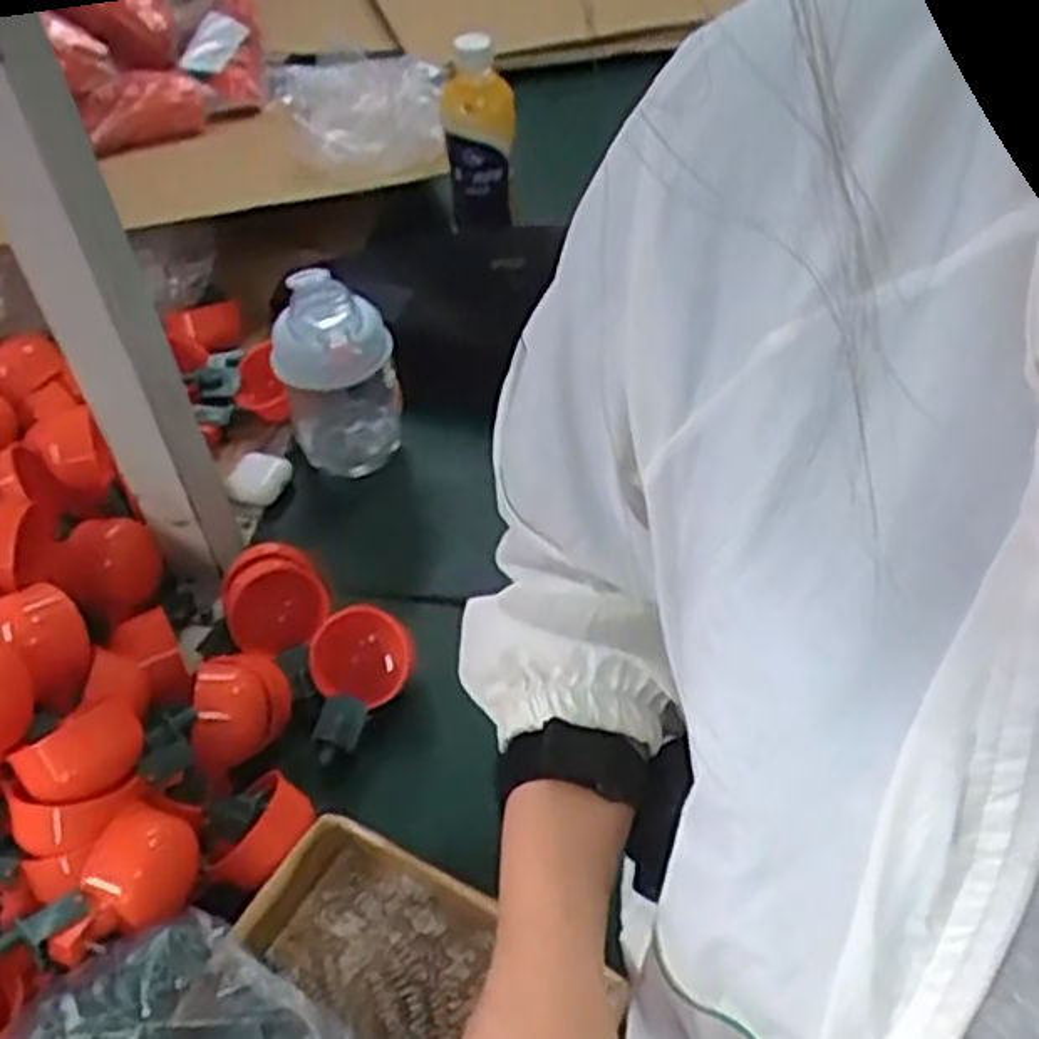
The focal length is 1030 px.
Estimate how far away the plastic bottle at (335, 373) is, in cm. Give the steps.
Opposite edges: (303, 269), (373, 473)
Physical span: about 16.1 cm
Span in pixels = sqrt((373 - 303)^2 + (473 - 269)^2) = 216 px
Distance = focal length * physical span / span in pixels = 1030 * 16.1 / 216 = 76.8 cm
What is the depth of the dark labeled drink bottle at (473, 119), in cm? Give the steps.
Opposite edges: (477, 32), (477, 230)
Physical span: about 16.4 cm
Span in pixels = 230 - 32 = 198 px
Distance = focal length * physical span / span in pixels = 1030 * 16.4 / 198 = 85.3 cm
